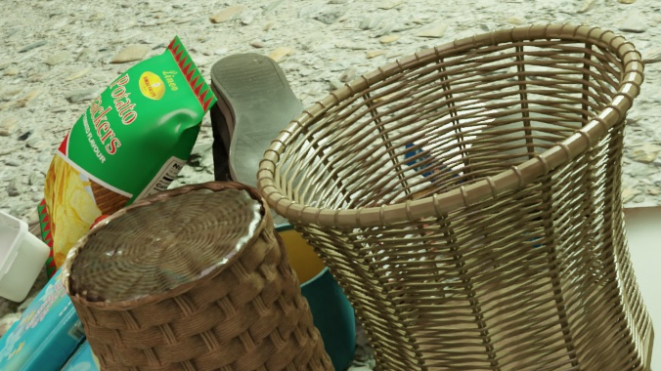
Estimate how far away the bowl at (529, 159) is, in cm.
72.4
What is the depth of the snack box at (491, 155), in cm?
78.1
